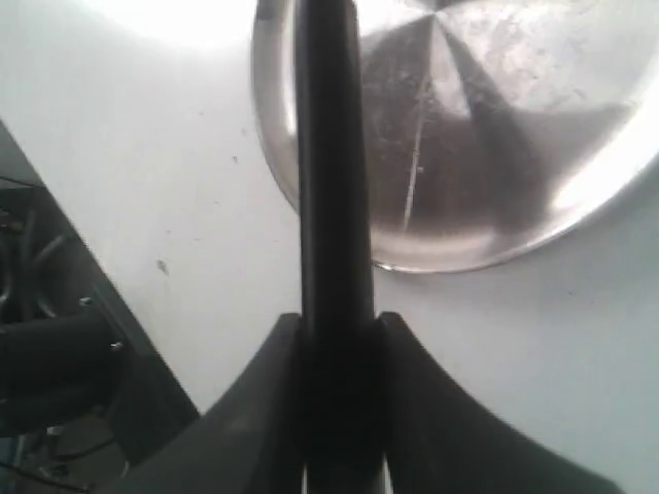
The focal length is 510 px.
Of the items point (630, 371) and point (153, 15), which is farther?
point (153, 15)

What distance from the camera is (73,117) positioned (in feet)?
1.895

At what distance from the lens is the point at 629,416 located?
0.662 ft

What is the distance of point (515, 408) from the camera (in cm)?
23.3

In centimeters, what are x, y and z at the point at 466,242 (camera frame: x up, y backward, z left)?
(-0.8, -23.9, -6.5)

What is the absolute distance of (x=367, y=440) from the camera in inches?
2.74

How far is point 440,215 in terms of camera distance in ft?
0.835

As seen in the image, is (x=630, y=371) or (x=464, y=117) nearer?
(x=630, y=371)

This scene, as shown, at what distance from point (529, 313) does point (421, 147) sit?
9.7 centimetres

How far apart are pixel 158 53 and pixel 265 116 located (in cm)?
18.8

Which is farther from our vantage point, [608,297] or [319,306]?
[608,297]

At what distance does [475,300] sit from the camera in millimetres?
246

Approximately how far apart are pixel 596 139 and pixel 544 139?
0.021 meters

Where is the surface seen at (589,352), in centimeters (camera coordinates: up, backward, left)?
(-5.3, -21.2, -10.8)

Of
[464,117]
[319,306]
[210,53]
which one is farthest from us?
[210,53]

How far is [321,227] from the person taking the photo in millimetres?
106

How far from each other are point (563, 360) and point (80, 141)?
529mm

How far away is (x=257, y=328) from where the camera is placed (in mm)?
355

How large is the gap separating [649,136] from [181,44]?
1.170 ft

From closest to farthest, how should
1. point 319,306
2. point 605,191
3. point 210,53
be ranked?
1. point 319,306
2. point 605,191
3. point 210,53

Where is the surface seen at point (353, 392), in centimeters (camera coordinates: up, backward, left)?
(-2.8, -8.5, -0.4)

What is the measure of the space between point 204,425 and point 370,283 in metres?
0.046

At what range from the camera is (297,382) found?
0.300 ft
